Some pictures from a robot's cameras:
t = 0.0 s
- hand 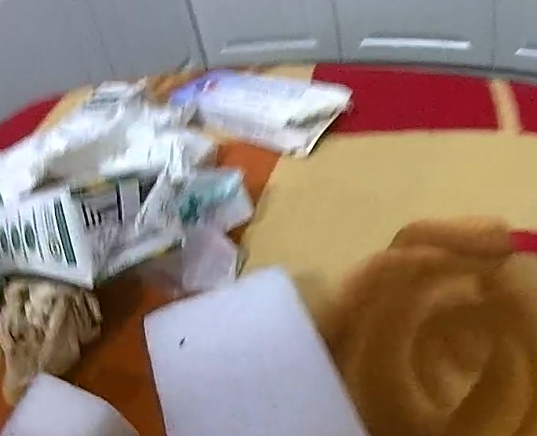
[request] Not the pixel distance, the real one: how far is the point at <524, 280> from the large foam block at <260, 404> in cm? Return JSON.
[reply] {"estimate_cm": 12.3}
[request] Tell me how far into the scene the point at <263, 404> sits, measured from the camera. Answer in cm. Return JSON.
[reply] {"estimate_cm": 13.2}
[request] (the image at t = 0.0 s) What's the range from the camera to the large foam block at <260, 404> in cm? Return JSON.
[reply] {"estimate_cm": 13.2}
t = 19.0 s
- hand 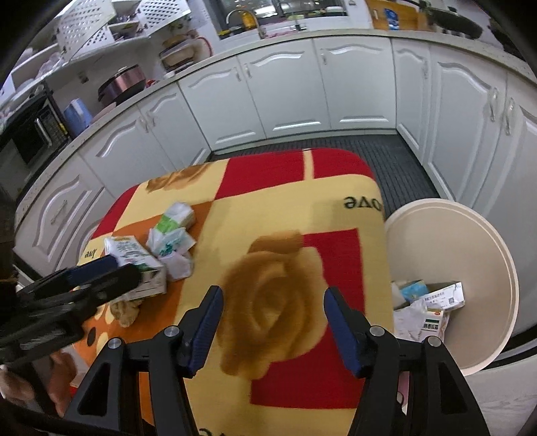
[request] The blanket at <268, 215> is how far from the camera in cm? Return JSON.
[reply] {"estimate_cm": 23.1}
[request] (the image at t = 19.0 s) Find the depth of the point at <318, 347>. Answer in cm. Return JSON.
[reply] {"estimate_cm": 13.6}
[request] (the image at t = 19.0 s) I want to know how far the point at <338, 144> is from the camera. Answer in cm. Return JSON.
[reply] {"estimate_cm": 117.7}
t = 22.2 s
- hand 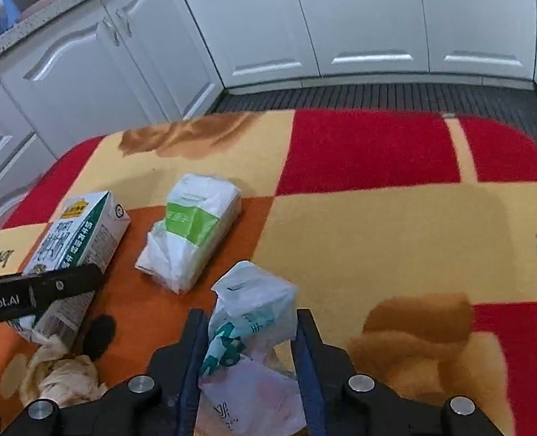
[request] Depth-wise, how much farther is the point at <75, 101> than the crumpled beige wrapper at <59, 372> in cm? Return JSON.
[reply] {"estimate_cm": 63.1}
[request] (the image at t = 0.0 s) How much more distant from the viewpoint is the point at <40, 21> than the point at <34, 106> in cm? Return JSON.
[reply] {"estimate_cm": 41.5}
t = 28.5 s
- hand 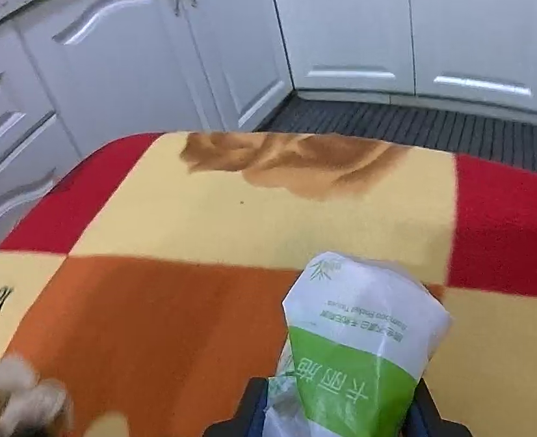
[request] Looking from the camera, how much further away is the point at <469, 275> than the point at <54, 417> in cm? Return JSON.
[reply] {"estimate_cm": 5.8}
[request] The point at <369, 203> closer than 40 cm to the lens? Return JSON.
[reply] {"estimate": true}
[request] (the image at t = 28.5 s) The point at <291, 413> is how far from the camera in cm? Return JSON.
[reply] {"estimate_cm": 9.3}
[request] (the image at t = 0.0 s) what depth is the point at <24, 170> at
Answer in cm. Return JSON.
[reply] {"estimate_cm": 22.5}
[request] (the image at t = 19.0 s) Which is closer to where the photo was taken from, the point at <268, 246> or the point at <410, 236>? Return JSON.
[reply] {"estimate": "point at <268, 246>"}
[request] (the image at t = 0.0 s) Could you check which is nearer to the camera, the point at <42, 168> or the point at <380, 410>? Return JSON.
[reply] {"estimate": "point at <380, 410>"}
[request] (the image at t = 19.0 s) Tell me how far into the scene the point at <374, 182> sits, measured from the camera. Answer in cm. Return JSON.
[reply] {"estimate_cm": 22.8}
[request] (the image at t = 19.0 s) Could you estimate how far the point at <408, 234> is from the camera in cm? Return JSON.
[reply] {"estimate_cm": 28.9}
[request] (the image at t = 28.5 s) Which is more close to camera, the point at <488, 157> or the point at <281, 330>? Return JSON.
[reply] {"estimate": "point at <281, 330>"}
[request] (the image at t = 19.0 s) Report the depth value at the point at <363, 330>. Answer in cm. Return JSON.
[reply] {"estimate_cm": 7.4}
